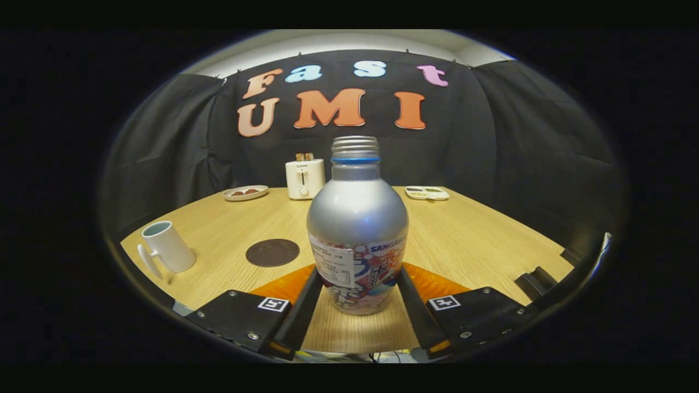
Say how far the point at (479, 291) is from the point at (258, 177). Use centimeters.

~113.6 cm

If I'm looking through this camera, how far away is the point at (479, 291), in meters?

0.068 m, roughly.

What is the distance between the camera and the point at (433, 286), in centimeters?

Approximately 9.4 cm.

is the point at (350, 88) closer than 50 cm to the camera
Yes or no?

no

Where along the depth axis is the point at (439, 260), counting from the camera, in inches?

Somewhere near 9.7 in.

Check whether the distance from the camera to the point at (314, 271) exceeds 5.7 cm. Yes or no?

yes

